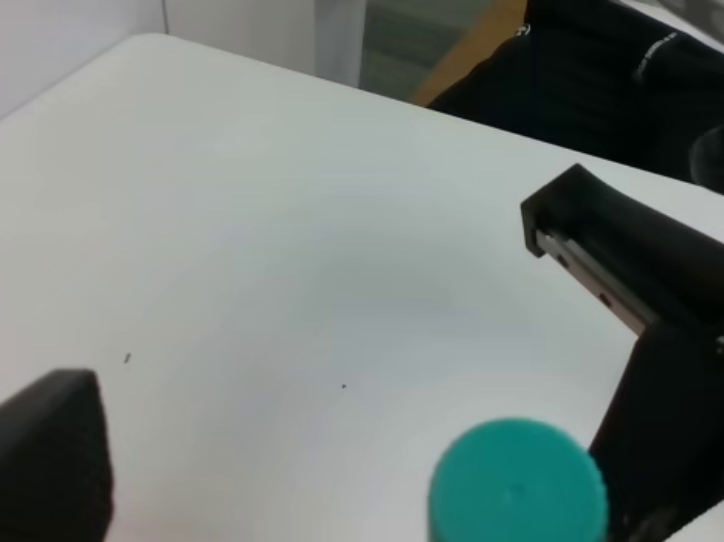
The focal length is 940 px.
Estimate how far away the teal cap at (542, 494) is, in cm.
11.8
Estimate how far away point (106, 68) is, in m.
0.781
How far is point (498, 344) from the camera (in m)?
0.584
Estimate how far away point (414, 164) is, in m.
0.725
